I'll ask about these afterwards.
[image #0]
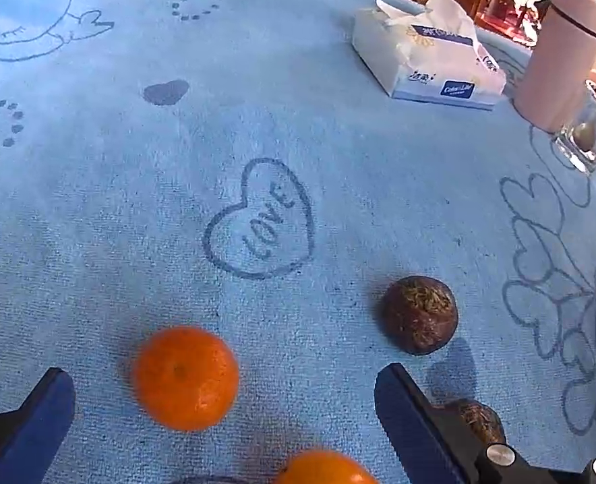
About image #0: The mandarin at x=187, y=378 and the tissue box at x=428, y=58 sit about 11.9 in from each other.
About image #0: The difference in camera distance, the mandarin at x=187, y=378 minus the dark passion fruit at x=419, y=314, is -1.9 in.
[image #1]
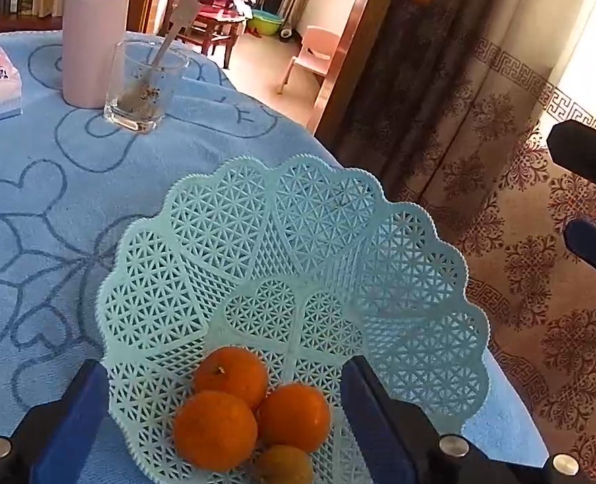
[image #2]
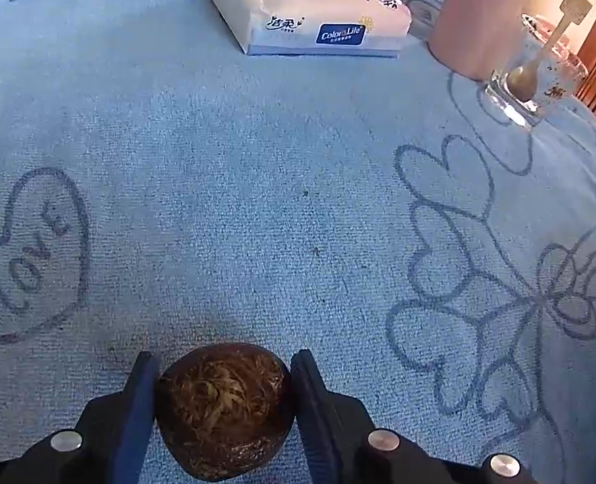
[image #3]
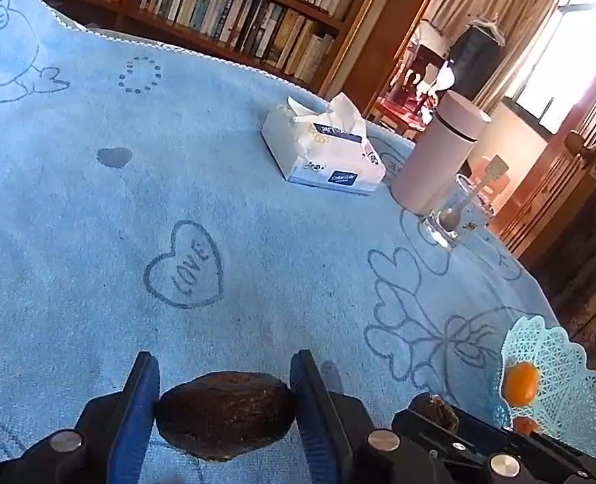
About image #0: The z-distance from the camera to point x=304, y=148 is 10.1 in.
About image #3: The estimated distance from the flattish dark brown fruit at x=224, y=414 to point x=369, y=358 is 8.7 in.
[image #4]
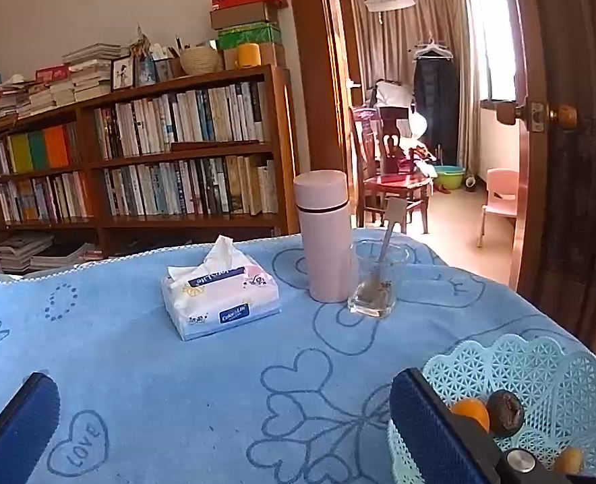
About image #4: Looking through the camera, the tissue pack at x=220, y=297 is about 18.4 in away.
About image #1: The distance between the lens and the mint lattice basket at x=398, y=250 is 11.5 in.
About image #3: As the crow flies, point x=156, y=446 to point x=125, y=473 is 5.1 in.
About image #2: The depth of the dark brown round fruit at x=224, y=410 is 4.1 in.
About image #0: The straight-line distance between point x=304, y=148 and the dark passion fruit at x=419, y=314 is 5.1 in.
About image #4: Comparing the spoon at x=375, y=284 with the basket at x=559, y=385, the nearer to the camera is the basket.
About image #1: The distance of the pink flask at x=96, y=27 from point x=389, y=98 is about 35.3 in.
